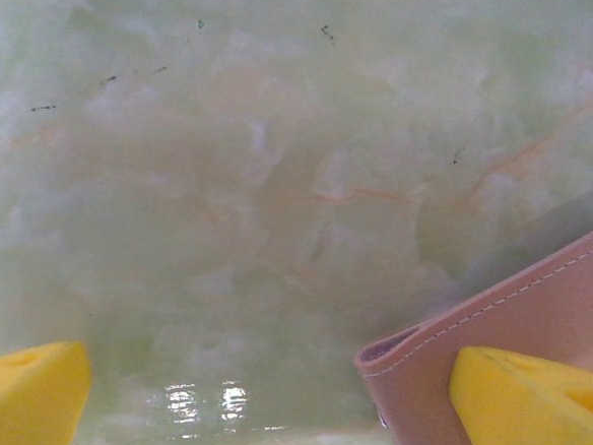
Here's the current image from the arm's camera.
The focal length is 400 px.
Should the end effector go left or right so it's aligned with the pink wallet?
right
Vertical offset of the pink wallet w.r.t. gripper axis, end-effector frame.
up 0.6 cm
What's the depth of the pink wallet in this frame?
around 9.3 cm
